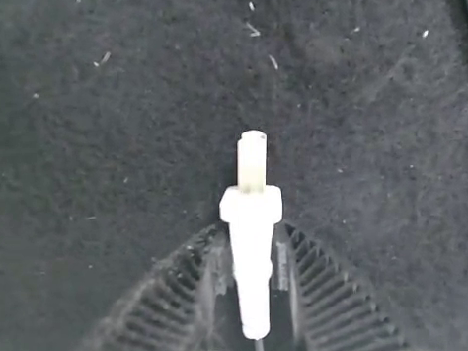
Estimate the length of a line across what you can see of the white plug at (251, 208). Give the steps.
Real span: about 5.7 cm
Endpoints: (251, 131), (251, 338)
Apparent span = 338 - 131 = 207 px
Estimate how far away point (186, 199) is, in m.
0.122
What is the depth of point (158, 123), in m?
0.117
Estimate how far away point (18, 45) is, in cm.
10.9
